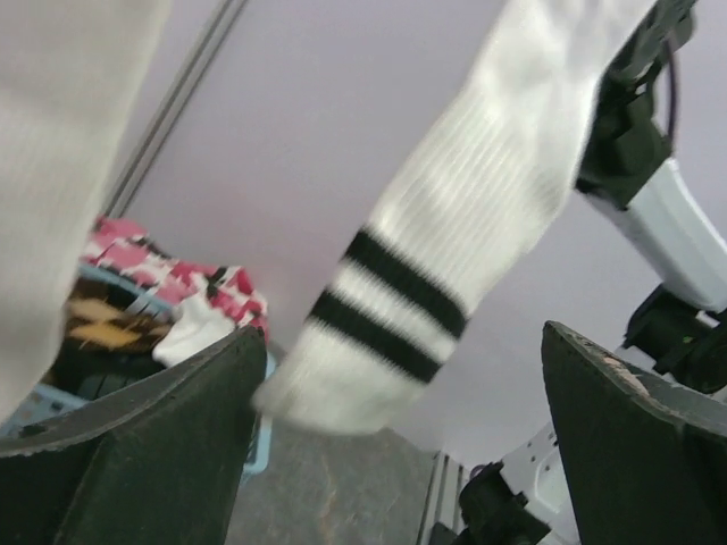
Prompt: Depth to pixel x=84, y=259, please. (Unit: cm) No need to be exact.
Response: Looks like 62 centimeters.

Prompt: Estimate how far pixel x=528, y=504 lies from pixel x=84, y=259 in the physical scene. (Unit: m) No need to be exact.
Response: 0.58 meters

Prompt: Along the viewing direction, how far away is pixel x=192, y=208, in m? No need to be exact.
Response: Pixel x=192, y=208 sits about 0.91 meters away.

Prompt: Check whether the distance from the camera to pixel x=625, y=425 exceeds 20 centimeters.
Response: No

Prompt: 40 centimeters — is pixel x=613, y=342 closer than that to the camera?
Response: No

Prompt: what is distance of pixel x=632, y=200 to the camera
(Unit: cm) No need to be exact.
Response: Its depth is about 36 centimeters.

